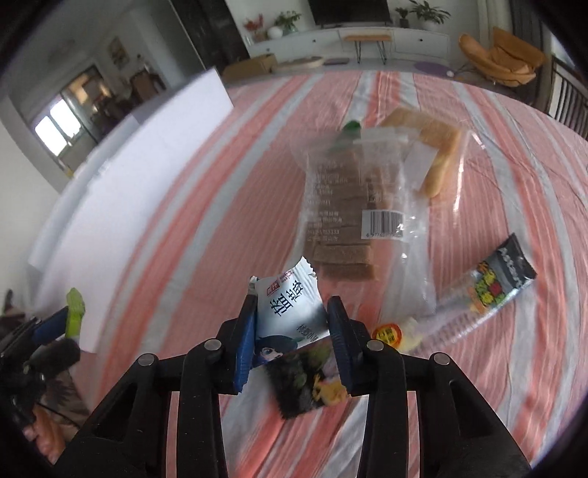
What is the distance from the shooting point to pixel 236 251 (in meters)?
0.201

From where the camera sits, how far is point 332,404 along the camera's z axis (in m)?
0.117

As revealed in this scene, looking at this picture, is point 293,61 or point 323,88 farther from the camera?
point 293,61

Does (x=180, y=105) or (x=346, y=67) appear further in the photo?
(x=346, y=67)

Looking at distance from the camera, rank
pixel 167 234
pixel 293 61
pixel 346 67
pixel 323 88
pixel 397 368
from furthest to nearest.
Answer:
1. pixel 293 61
2. pixel 346 67
3. pixel 323 88
4. pixel 167 234
5. pixel 397 368

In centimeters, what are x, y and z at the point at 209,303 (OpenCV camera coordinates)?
(-7.0, 5.2, 18.0)

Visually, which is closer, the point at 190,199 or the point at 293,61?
the point at 190,199

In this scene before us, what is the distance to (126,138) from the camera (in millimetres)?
415

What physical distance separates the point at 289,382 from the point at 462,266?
15.2 centimetres

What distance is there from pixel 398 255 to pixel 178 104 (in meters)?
0.347

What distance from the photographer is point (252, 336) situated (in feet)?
0.308

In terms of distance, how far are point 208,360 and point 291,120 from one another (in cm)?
32.4

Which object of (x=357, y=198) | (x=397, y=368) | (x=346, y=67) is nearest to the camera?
(x=397, y=368)

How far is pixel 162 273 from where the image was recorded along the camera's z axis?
0.701 feet

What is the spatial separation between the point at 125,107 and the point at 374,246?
465.9 cm

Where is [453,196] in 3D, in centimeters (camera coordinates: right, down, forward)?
(15.1, -4.3, 16.8)

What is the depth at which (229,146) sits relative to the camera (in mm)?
309

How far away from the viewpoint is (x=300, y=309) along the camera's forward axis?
0.337ft

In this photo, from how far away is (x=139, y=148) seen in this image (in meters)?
0.226

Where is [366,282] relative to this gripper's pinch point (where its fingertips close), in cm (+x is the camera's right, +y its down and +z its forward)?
(5.3, -0.8, 2.5)

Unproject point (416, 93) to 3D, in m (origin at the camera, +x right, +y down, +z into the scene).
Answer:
(0.212, -0.252, 0.277)

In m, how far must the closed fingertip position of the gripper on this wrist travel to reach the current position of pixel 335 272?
0.035

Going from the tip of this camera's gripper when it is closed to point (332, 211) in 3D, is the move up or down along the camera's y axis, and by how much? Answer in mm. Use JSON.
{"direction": "up", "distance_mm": 57}

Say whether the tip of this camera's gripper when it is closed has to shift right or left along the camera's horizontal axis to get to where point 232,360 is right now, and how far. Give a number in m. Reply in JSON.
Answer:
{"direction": "left", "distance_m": 0.021}

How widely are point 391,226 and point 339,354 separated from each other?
0.084 m

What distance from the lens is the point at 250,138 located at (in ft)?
0.994

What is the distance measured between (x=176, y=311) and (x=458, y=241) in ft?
0.830
